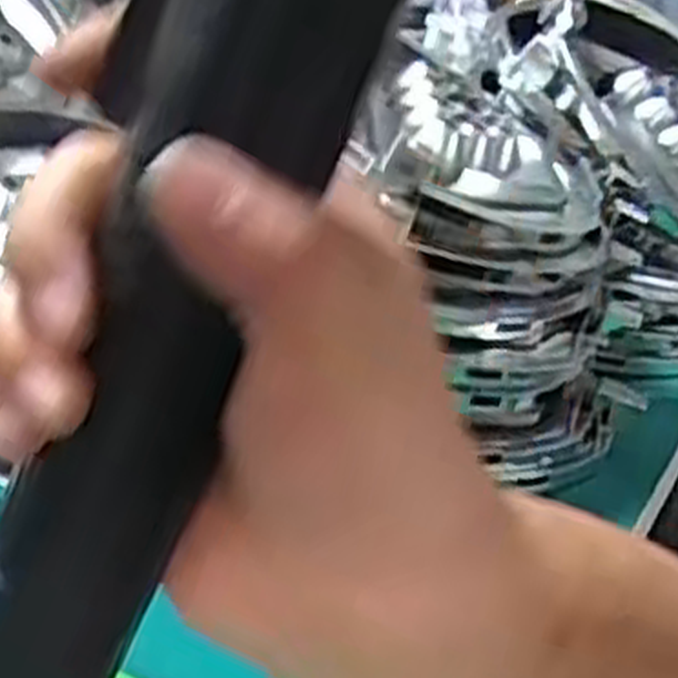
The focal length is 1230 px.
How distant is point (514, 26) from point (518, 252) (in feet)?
0.493

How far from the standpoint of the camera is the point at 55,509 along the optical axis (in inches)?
9.24

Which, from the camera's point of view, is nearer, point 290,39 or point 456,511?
point 290,39

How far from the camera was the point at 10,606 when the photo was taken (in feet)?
0.789

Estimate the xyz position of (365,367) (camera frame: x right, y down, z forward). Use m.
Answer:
(0.005, 0.005, 0.212)

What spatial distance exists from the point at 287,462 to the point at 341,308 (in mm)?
30

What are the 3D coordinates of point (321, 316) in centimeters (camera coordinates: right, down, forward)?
(-0.3, -0.4, 20.2)

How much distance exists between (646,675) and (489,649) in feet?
0.135

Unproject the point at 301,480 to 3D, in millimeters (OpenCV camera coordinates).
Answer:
(-7, 25, 218)

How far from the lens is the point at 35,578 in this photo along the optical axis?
23.9 cm

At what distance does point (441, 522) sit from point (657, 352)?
39.3 cm

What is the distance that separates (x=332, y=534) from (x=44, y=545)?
0.187 ft

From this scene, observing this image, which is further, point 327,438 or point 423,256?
point 423,256

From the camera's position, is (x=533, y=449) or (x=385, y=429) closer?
(x=385, y=429)

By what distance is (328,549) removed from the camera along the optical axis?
0.224 meters

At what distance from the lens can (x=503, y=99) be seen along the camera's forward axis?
54.6 centimetres

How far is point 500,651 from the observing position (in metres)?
0.239

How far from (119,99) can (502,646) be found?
12.5 centimetres

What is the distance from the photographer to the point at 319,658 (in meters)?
0.242

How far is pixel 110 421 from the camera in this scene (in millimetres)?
227

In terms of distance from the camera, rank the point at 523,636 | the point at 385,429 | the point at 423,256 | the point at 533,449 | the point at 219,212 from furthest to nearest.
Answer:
the point at 533,449
the point at 423,256
the point at 523,636
the point at 385,429
the point at 219,212

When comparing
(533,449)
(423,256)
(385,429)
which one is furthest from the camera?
(533,449)

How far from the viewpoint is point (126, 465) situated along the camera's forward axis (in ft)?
0.756
